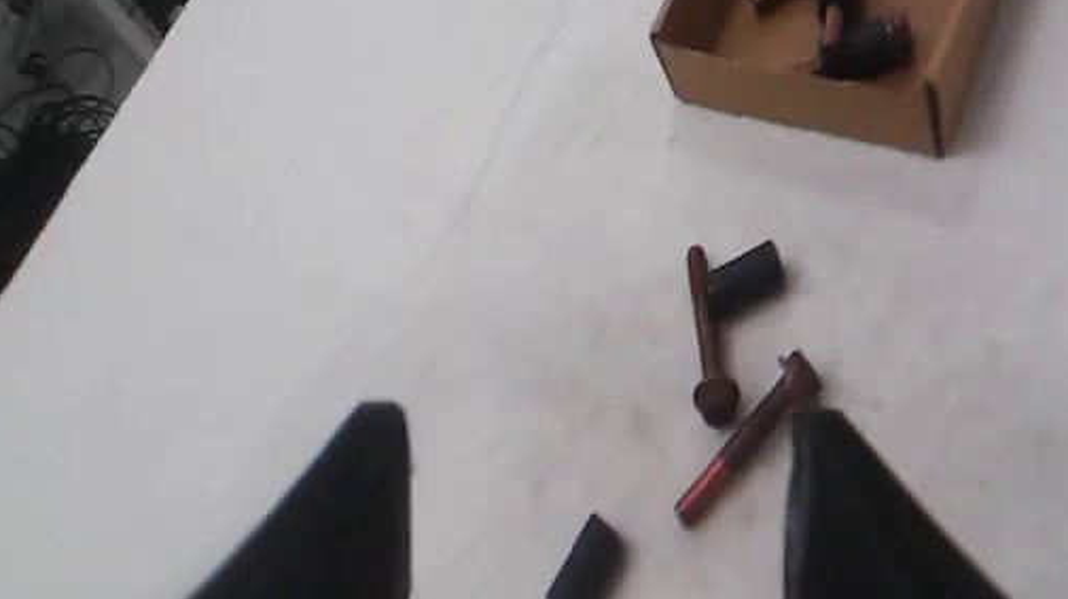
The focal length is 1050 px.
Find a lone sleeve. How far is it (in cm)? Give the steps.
Position in the image: (588, 572)
Edges: (563, 560), (612, 587)
Apparent size = √((612 − 563)² + (587 − 560)²) = 56 px
Actual size ≈ 1.9 cm
Distance = focal length × actual size ÷ apparent size = 1050 × 1.9 ÷ 56 = 35.6 cm
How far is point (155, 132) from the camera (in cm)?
64.8
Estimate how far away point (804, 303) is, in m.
0.395
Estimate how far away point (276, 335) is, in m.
0.504
